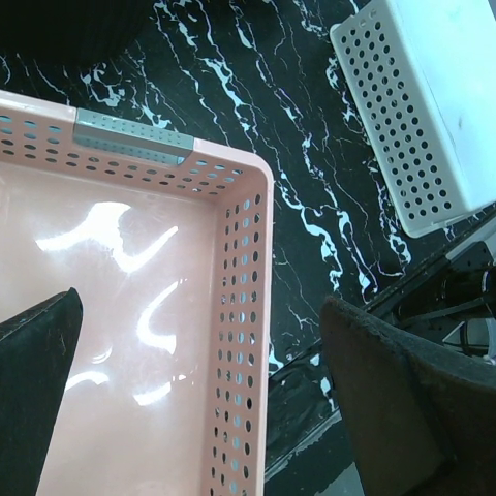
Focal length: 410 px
the pink basket located at 145,217 fingertip range:
209 millimetres
the white basket located at 443,107 z distance from camera:
447 millimetres
